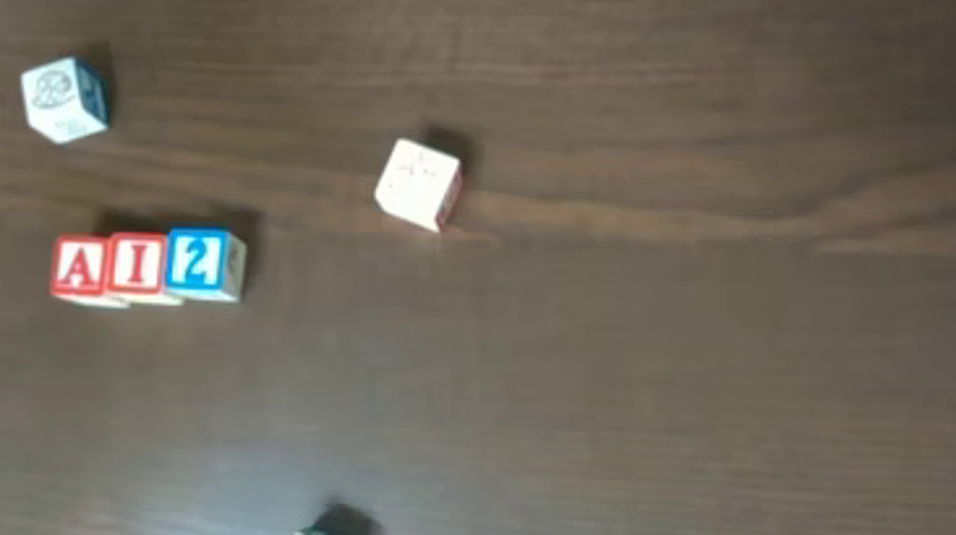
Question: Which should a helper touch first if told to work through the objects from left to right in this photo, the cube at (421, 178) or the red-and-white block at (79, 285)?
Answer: The red-and-white block

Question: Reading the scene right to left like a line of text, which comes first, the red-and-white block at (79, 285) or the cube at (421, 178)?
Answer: The cube

